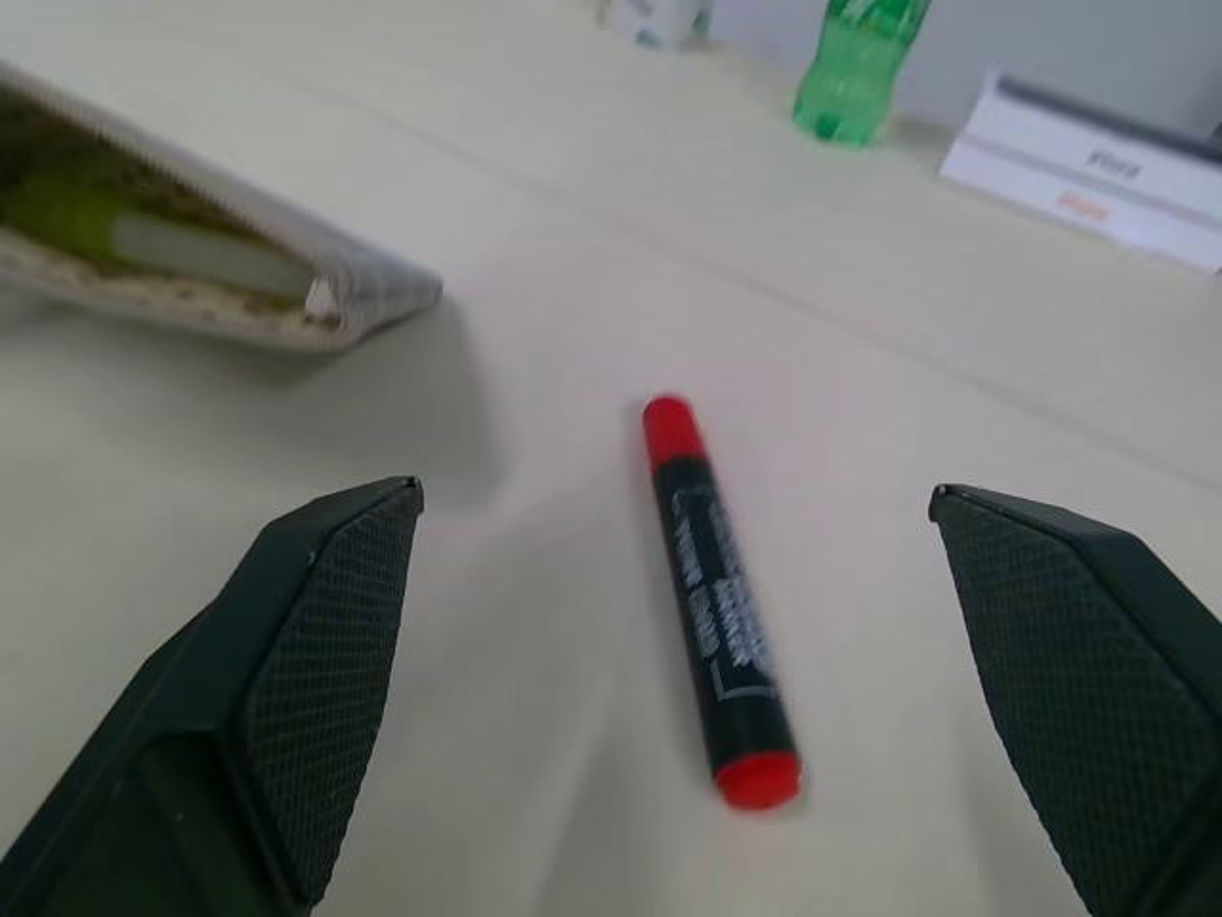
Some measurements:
[request] Hey, how wide's the marker located at 749,744?
[reply] Roughly 1.6 cm.
[request] Estimate the distance between the camera and the red cap located at 673,434.
[reply] Estimated at 21.4 cm.
[request] If you stretched a string from the marker located at 749,744 straight to the red cap located at 673,434, how long would it be?
[reply] 9.3 cm or so.
[request] Depth to the marker located at 749,744, please.
[reply] It's roughly 14.6 cm from the lens.
